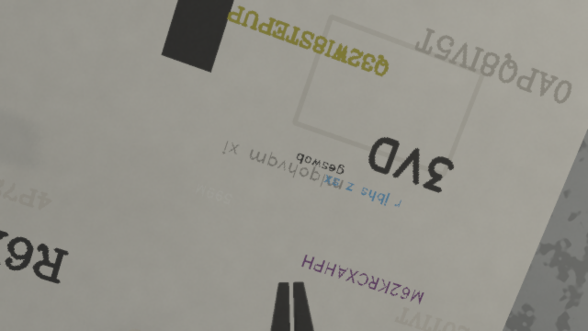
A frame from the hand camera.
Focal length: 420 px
fingertip-to-sheet of paper @ [281, 159] distance:
54 mm.
fingertip-to-point at [457, 82] distance:
91 mm.
fingertip-to-point at [331, 48] distance:
81 mm.
fingertip-to-point at [444, 75] distance:
89 mm.
